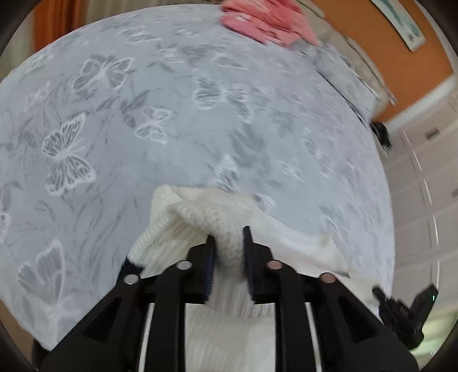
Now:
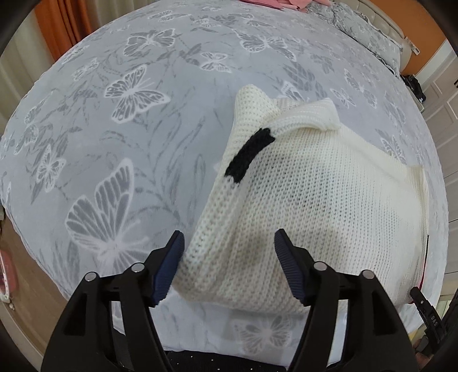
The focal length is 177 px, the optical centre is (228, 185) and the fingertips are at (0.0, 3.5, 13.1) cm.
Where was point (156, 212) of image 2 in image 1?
[83, 294]
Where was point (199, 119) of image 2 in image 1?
[119, 209]
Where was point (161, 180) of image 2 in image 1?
[85, 268]
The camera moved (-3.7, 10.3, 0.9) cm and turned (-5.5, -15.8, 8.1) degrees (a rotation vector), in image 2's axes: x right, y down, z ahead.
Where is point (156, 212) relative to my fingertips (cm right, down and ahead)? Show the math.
Match in image 1: (83, 294)
Lens distortion: too large to triangulate
Estimated depth ≈ 15.8 cm
Right of the camera ≈ -6.9 cm
Down from the camera ≈ 2.6 cm
From the fingertips = (right, down, depth) − fingertips = (-6.9, 2.6, 15.8) − (0.0, 3.5, 13.1) = (-6.9, -0.9, 2.7) cm
Between the fingers? no
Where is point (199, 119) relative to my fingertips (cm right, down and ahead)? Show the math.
Match in image 1: (119, 209)
Lens distortion: too large to triangulate
Estimated depth ≈ 19.8 cm
Right of the camera ≈ -3.4 cm
Down from the camera ≈ -7.9 cm
From the fingertips = (right, down, depth) − fingertips = (-3.4, -7.9, 19.8) − (0.0, 3.5, 13.1) = (-3.4, -11.4, 6.7) cm
Between the fingers? no
